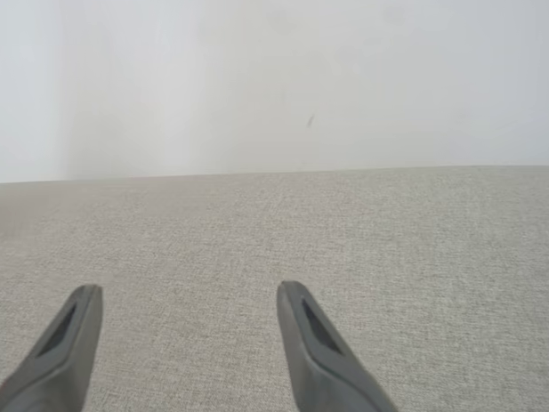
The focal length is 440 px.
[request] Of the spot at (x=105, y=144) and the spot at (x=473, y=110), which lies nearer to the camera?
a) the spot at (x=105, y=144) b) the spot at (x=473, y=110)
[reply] b)
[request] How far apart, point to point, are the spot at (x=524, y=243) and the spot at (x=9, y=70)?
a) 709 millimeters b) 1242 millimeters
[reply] a)
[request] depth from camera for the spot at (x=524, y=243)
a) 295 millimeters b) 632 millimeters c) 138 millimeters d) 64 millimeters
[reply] a)
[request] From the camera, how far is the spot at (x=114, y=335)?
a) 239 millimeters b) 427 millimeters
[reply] a)
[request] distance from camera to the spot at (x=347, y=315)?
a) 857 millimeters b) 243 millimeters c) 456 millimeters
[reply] b)
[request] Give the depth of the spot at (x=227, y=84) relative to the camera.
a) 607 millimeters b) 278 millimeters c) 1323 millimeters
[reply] a)
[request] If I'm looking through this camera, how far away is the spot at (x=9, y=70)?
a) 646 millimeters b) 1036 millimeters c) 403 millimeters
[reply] a)
